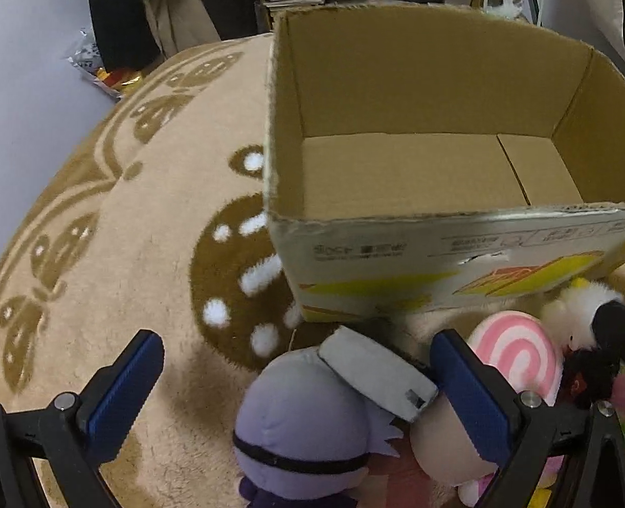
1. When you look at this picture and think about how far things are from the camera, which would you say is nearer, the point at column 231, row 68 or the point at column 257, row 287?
point at column 257, row 287
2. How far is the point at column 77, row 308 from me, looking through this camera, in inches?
7.5
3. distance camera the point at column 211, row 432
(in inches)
6.0
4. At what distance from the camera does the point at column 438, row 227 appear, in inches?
3.0
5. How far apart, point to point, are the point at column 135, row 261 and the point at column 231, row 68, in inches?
10.6
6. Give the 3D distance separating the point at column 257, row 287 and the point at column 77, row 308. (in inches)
5.9
